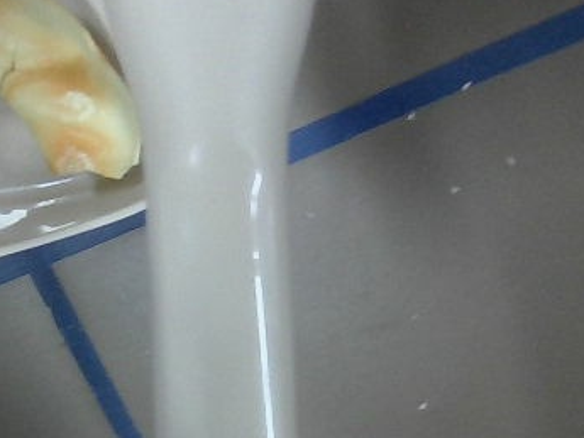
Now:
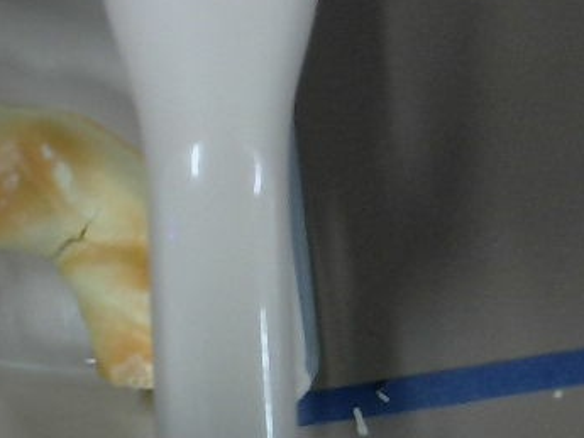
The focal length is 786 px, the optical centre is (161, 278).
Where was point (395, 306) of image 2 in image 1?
hidden
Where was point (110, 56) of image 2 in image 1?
out of view
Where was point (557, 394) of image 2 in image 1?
[413, 117]
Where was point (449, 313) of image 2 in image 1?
[313, 71]
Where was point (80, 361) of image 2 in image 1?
[46, 175]
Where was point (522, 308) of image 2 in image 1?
[367, 52]
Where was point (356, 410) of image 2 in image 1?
hidden
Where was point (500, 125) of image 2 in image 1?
out of view
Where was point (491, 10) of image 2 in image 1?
out of view
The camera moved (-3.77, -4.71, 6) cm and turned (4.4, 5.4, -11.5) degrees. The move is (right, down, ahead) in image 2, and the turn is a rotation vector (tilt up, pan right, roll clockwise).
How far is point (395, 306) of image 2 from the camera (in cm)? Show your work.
Same point in image 1: hidden, so can't triangulate
Depth by eye ~ 20.0 cm
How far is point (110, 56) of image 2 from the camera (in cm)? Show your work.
Same point in image 1: out of view, so can't triangulate
Depth by eye ~ 19.5 cm
